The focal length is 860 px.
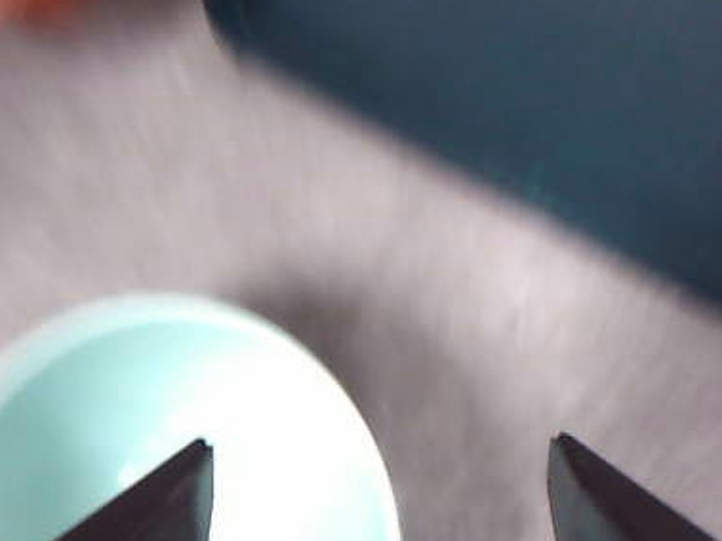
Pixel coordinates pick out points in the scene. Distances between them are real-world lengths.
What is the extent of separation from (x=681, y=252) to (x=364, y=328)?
91mm

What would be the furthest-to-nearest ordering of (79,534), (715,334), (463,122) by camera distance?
(463,122)
(715,334)
(79,534)

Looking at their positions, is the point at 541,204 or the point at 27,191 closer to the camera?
the point at 541,204

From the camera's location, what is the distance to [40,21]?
0.976 feet

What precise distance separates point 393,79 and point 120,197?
0.096 metres

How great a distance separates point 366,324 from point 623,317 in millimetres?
73

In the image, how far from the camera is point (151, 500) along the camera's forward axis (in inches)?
4.03

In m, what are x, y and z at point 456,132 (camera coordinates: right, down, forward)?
(0.028, -0.041, 0.254)

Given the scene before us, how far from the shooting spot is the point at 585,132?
0.805 ft

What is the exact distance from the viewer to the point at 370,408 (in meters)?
0.248

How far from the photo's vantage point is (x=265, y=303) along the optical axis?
0.261 m

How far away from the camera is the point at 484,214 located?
0.251 metres

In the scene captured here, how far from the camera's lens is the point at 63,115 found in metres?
0.289

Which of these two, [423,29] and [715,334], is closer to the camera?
[715,334]

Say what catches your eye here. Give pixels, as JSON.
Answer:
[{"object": "bowl", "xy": [96, 492]}]

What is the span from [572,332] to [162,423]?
0.397ft

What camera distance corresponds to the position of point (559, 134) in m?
0.247

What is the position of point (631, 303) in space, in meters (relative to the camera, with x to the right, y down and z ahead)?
(0.075, 0.009, 0.237)
